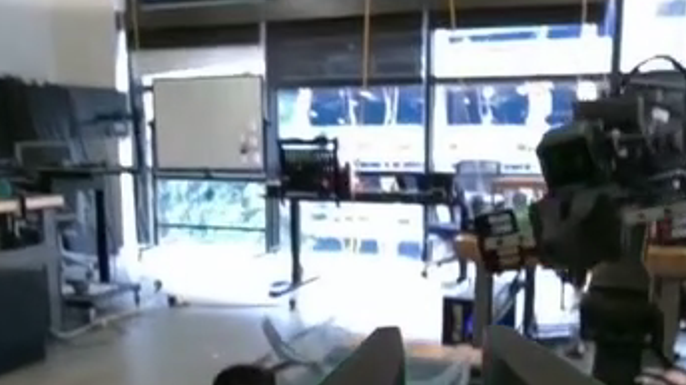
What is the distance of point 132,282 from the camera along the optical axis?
4.394m

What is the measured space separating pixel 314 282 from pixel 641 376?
398.8 cm

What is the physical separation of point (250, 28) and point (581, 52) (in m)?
2.416

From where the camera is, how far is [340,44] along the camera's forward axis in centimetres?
481.4

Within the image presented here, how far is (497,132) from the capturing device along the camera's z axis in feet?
14.677

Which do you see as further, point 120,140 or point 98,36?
point 98,36

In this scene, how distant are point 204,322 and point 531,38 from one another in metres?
2.864

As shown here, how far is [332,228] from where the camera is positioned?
15.421 ft

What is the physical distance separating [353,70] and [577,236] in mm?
4394

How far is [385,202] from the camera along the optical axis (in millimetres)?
4337

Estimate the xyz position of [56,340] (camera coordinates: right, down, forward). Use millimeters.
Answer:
(-1624, 844, 3713)

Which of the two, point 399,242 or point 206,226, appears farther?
point 206,226

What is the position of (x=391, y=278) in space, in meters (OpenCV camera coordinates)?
(0.350, 0.609, 4.532)

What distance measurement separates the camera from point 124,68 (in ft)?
17.165

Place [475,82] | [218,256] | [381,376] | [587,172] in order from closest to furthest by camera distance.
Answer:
[381,376] → [587,172] → [475,82] → [218,256]

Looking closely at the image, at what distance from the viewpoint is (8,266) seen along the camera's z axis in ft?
10.732

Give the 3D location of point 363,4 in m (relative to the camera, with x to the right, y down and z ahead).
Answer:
(0.159, -1.339, 4.758)

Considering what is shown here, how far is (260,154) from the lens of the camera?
481.8 cm

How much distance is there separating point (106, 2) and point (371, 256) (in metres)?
2.820

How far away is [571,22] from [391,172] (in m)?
1.565

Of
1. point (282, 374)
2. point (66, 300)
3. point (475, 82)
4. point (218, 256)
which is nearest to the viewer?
point (282, 374)

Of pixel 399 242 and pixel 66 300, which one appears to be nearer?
pixel 66 300

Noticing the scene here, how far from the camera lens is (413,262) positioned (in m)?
4.492
